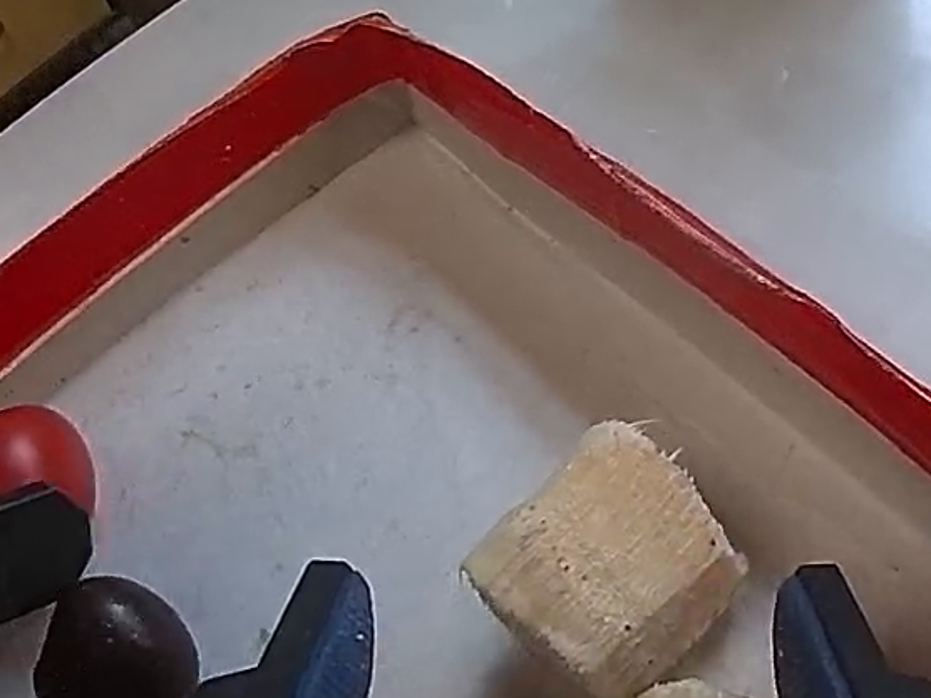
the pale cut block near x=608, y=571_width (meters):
0.031
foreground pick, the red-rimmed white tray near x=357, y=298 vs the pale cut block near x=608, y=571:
pale cut block
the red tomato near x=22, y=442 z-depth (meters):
0.168
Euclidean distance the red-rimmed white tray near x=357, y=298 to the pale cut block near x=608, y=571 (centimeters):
9.3
